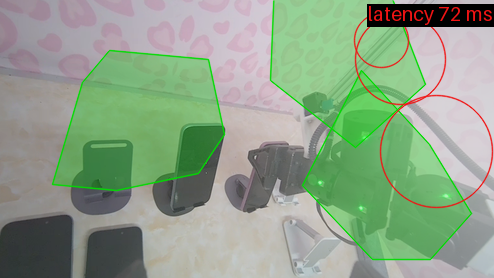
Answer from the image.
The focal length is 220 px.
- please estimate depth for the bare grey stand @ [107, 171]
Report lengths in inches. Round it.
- about 12 inches
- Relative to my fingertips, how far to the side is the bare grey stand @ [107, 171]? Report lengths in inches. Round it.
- 8 inches to the left
